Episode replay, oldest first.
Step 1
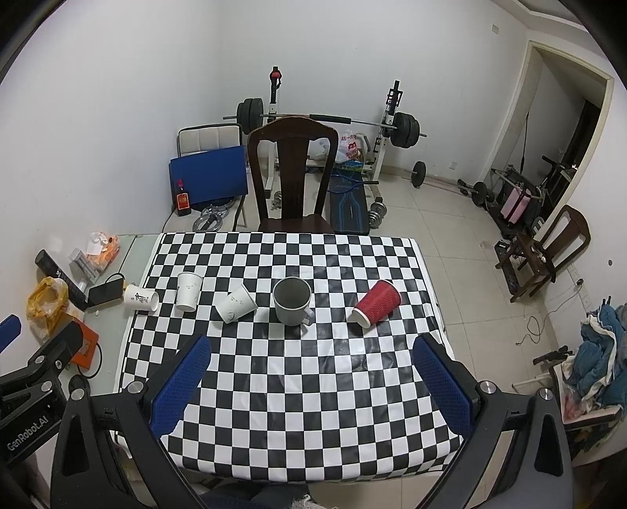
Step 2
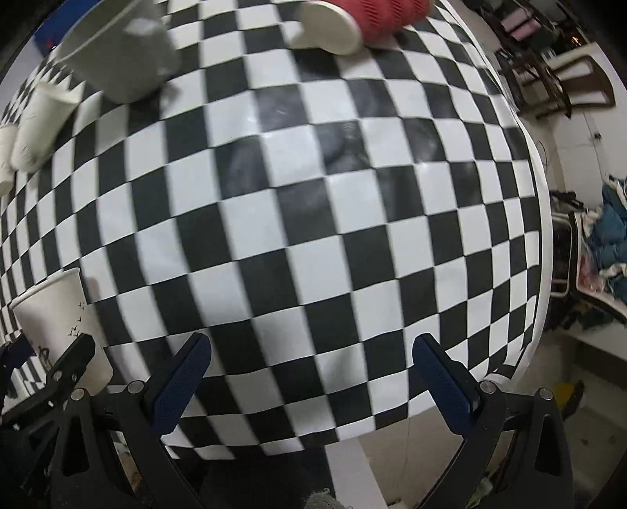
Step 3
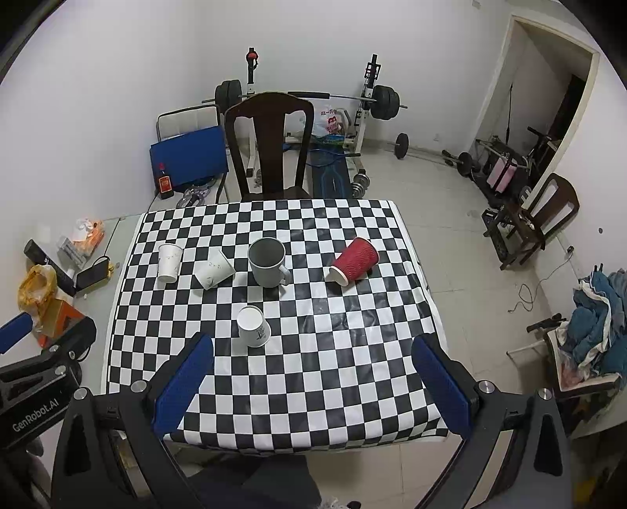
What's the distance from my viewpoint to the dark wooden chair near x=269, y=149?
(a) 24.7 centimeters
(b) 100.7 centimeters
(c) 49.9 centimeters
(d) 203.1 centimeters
(b)
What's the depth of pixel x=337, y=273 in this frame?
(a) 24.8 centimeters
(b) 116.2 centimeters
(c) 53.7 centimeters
(c)
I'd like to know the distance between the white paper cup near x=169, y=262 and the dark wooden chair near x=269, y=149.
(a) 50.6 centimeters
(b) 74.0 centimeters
(b)
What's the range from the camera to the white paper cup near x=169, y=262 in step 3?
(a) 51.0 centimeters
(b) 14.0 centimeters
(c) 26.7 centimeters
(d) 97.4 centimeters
(a)
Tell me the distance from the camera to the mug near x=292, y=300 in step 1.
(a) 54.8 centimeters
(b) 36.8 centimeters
(a)
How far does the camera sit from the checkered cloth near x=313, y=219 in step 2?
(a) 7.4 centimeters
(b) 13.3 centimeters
(b)
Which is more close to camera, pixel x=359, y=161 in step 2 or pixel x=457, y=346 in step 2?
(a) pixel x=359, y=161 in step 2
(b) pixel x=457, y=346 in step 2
(a)
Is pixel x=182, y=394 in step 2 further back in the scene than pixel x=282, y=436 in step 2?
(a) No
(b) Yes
(a)
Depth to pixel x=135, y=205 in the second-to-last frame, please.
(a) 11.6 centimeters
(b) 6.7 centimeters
(a)
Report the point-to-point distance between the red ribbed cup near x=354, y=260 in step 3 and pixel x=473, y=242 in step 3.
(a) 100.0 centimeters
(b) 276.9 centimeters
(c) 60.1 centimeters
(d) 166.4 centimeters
(d)
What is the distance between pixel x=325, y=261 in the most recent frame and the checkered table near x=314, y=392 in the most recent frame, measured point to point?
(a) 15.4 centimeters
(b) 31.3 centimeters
(b)
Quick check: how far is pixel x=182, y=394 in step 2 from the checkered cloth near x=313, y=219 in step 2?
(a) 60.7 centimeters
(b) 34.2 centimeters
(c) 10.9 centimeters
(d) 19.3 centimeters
(c)
